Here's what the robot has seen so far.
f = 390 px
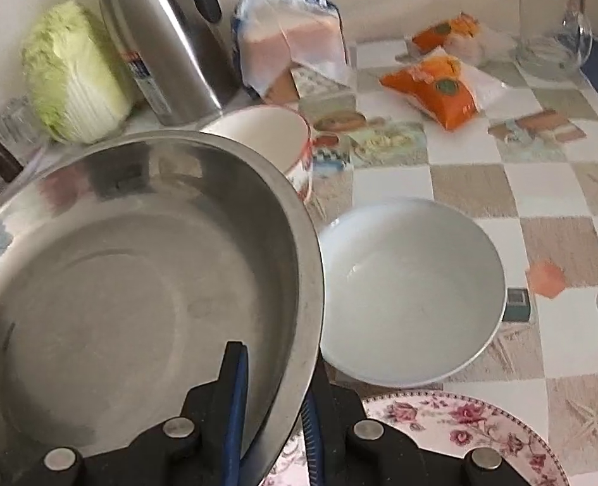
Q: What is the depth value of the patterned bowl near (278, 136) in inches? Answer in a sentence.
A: Along the camera's viewing axis, the patterned bowl near (278, 136) is 12.5 inches out.
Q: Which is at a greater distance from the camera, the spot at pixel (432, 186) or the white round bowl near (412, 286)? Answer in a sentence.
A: Of the two, the spot at pixel (432, 186) and the white round bowl near (412, 286), the farther is the spot at pixel (432, 186).
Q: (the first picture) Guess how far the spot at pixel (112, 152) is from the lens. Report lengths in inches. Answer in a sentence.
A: From where the picture was taken, the spot at pixel (112, 152) is about 7.9 inches away.
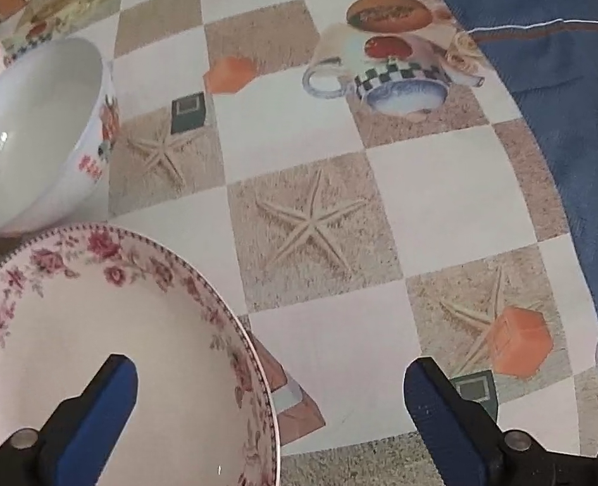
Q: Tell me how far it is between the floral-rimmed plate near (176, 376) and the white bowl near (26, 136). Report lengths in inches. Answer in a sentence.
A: Taking depth into account, the floral-rimmed plate near (176, 376) and the white bowl near (26, 136) are 6.4 inches apart.
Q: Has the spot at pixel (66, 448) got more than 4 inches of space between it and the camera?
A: no
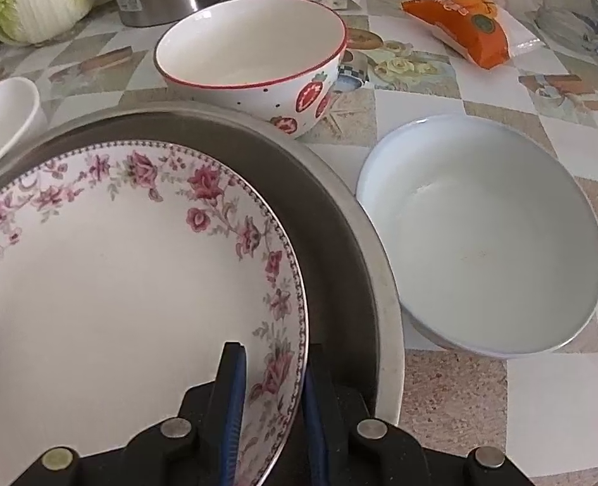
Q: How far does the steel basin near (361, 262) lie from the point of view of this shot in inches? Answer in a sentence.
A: The depth of the steel basin near (361, 262) is 4.9 inches.
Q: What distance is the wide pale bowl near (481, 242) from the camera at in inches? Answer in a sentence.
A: The distance from the camera to the wide pale bowl near (481, 242) is 6.8 inches.
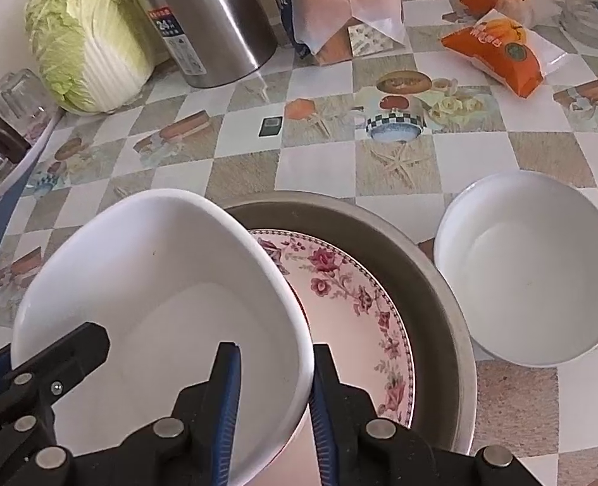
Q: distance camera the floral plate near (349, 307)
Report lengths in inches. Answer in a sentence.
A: The floral plate near (349, 307) sits 8.1 inches from the camera.
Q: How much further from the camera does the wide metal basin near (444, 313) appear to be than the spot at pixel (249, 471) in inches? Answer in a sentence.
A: The camera's distance to the wide metal basin near (444, 313) is greater than its distance to the spot at pixel (249, 471) by 2.8 inches.
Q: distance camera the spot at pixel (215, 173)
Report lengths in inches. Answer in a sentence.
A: The distance between the lens and the spot at pixel (215, 173) is 13.6 inches.
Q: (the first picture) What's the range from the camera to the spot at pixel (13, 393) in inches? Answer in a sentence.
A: The spot at pixel (13, 393) has a depth from the camera of 5.9 inches.
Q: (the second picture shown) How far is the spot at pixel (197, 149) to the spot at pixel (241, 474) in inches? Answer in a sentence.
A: The straight-line distance between the spot at pixel (197, 149) and the spot at pixel (241, 474) is 6.0 inches.
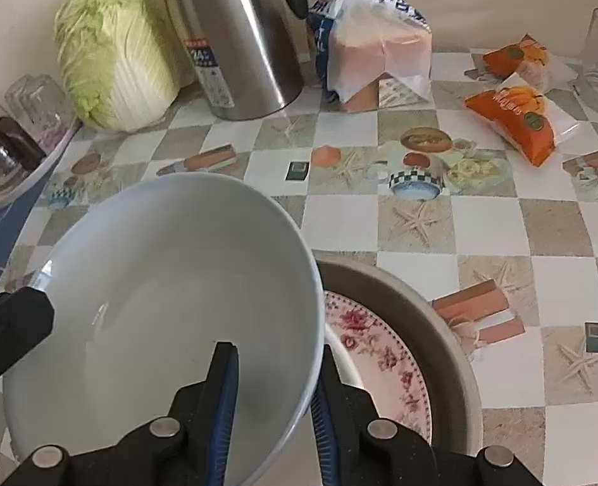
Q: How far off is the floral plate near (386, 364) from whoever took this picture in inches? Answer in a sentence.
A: The depth at the floral plate near (386, 364) is 8.6 inches.
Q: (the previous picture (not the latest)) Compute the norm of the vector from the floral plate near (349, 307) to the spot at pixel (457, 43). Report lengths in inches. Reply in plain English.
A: Straight-line distance, the floral plate near (349, 307) to the spot at pixel (457, 43): 11.2 inches.
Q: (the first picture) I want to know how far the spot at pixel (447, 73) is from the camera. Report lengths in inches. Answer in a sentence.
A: The spot at pixel (447, 73) lies at roughly 12.8 inches from the camera.
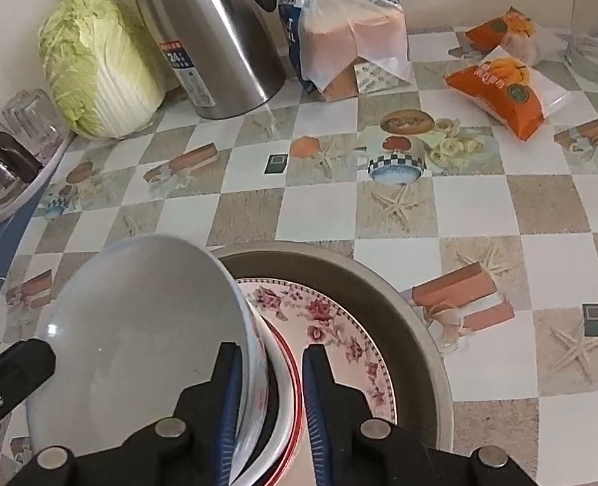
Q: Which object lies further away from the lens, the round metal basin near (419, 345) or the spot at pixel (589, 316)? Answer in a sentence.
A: Comparing the spot at pixel (589, 316) and the round metal basin near (419, 345), the more distant object is the spot at pixel (589, 316).
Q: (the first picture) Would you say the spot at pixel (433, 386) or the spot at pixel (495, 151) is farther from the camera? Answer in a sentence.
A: Of the pair the spot at pixel (433, 386) and the spot at pixel (495, 151), the one farther out is the spot at pixel (495, 151).
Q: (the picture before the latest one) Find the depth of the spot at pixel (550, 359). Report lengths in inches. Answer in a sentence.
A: The distance between the lens and the spot at pixel (550, 359) is 9.2 inches.
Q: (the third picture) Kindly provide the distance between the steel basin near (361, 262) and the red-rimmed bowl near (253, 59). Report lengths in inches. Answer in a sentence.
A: As the crow flies, the steel basin near (361, 262) to the red-rimmed bowl near (253, 59) is 7.8 inches.
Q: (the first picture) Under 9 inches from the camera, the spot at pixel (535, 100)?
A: no
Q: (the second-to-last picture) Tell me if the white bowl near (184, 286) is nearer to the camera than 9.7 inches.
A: yes
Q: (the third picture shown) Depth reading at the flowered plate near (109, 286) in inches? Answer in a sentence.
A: In camera coordinates, the flowered plate near (109, 286) has a depth of 6.1 inches.
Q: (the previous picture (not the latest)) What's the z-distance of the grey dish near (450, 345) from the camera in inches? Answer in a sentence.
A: As far as I can tell, the grey dish near (450, 345) is 7.9 inches from the camera.
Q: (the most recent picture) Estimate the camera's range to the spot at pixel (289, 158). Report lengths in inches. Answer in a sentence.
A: The spot at pixel (289, 158) has a depth from the camera of 14.6 inches.
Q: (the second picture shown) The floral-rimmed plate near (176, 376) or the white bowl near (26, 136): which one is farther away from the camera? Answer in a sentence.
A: Of the pair the floral-rimmed plate near (176, 376) and the white bowl near (26, 136), the one farther out is the white bowl.
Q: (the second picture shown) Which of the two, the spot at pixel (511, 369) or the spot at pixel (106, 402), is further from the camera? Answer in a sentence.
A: Of the two, the spot at pixel (511, 369) and the spot at pixel (106, 402), the farther is the spot at pixel (511, 369).
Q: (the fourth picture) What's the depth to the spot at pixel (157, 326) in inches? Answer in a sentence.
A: Along the camera's viewing axis, the spot at pixel (157, 326) is 6.5 inches out.
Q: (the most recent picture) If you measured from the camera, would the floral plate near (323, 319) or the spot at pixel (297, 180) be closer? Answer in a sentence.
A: Checking the floral plate near (323, 319) against the spot at pixel (297, 180), the one with less depth is the floral plate near (323, 319).
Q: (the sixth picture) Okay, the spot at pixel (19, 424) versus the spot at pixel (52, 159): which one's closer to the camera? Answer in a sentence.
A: Of the two, the spot at pixel (19, 424) and the spot at pixel (52, 159), the one nearest the camera is the spot at pixel (19, 424).
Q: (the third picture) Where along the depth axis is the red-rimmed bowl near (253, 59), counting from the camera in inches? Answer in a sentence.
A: The red-rimmed bowl near (253, 59) appears at a camera distance of 10.1 inches.
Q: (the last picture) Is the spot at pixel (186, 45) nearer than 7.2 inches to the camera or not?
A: no
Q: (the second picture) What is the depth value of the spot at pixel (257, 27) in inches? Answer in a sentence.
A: The spot at pixel (257, 27) is at a depth of 8.3 inches.
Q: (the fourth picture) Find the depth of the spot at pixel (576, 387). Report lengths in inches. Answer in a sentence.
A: From where the picture was taken, the spot at pixel (576, 387) is about 7.1 inches away.
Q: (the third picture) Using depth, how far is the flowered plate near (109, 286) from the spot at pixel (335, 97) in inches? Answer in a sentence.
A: Going straight from the flowered plate near (109, 286) to the spot at pixel (335, 97) covers 7.6 inches.
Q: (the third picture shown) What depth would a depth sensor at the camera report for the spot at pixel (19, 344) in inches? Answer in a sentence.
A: Relative to the camera, the spot at pixel (19, 344) sits at a depth of 5.6 inches.
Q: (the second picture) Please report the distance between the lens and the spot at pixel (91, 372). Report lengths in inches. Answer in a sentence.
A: As far as I can tell, the spot at pixel (91, 372) is 6.0 inches from the camera.
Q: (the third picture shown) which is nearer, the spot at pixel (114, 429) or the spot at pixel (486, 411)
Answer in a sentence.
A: In the depth comparison of the spot at pixel (114, 429) and the spot at pixel (486, 411), the closer one is the spot at pixel (114, 429).
